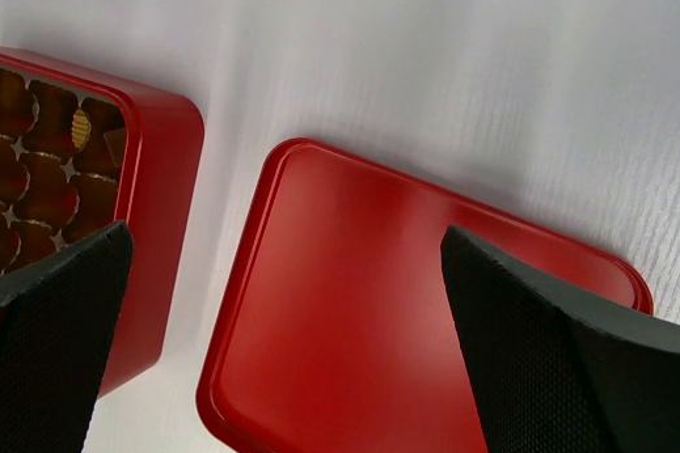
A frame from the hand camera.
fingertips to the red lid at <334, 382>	16 centimeters
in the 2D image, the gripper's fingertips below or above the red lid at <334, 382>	above
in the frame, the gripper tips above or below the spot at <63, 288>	above
